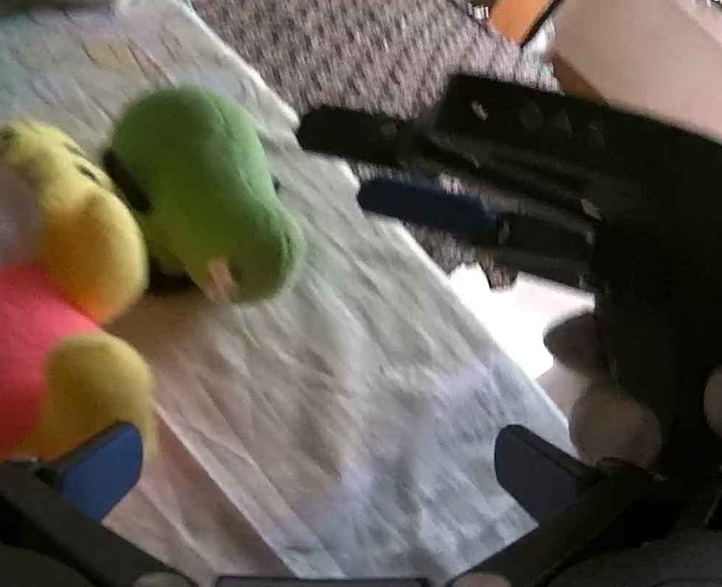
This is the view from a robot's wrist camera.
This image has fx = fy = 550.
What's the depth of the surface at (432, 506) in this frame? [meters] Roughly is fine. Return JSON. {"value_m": 0.26}
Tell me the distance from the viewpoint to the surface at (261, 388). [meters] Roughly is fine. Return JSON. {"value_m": 0.26}
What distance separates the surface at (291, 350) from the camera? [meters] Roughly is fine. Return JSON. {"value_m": 0.28}
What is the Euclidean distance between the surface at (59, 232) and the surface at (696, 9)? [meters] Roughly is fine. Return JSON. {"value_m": 2.46}
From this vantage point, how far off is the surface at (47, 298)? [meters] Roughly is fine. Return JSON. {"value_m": 0.18}
